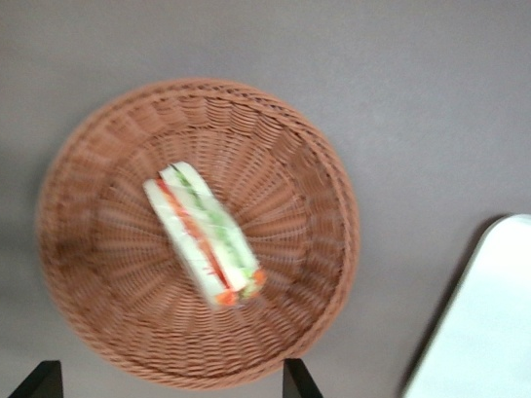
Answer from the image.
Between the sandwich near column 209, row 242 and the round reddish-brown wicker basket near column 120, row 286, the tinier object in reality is the sandwich.
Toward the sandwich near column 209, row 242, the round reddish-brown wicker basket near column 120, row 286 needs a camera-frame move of 0.098 m to the right, 0.047 m up and 0.112 m back.
